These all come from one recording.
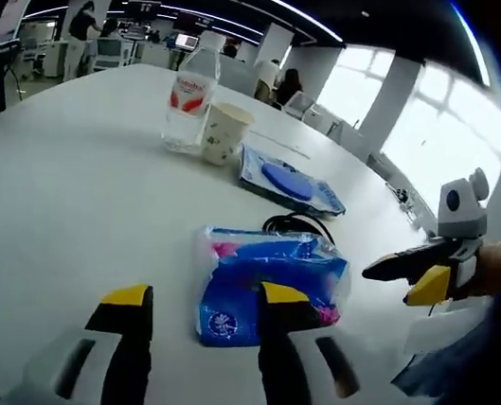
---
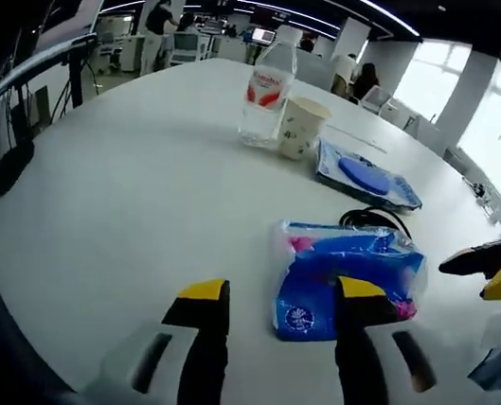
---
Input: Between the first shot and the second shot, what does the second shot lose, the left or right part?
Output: right
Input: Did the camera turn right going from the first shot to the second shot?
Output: no
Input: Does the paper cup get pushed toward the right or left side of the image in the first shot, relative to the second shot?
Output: left
